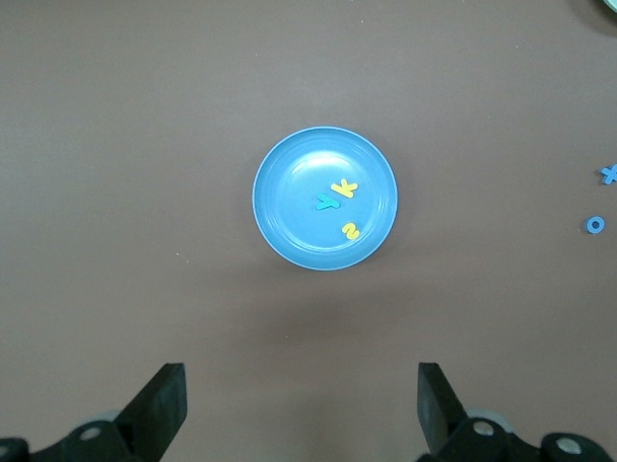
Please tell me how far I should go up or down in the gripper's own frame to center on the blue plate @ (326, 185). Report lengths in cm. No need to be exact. It's 8 centimetres up.
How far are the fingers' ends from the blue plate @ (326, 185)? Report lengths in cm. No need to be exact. Around 40 centimetres to the blue plate @ (326, 185).
